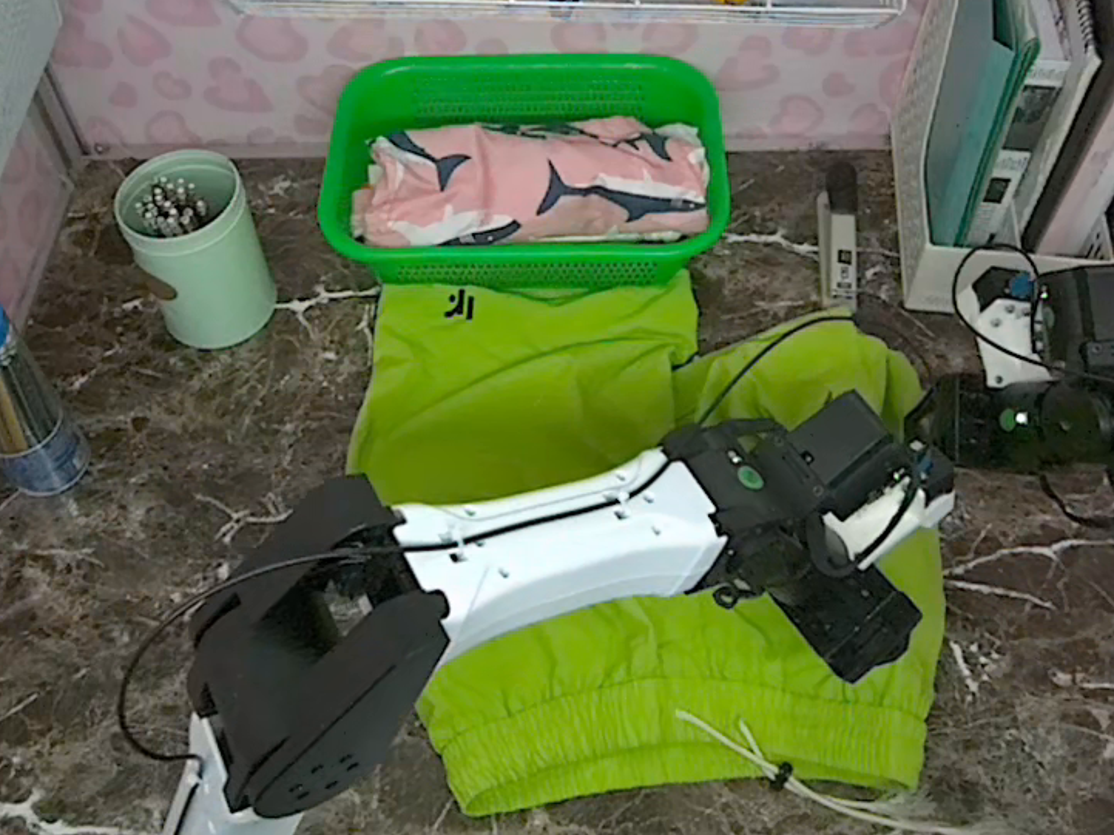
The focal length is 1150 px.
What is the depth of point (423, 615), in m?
0.488
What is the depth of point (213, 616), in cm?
52.2
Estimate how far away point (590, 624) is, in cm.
88.7
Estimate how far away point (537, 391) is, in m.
1.014
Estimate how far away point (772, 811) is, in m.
0.817
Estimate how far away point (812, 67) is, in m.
1.199
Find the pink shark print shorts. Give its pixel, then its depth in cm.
(594, 179), 100.6 cm
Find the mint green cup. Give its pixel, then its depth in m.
(190, 221), 0.951 m
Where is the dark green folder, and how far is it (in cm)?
(991, 68), 87.9 cm
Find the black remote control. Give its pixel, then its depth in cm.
(840, 284), 107.9 cm
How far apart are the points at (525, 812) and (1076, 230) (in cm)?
68.6
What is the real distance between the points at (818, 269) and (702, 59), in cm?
24.8
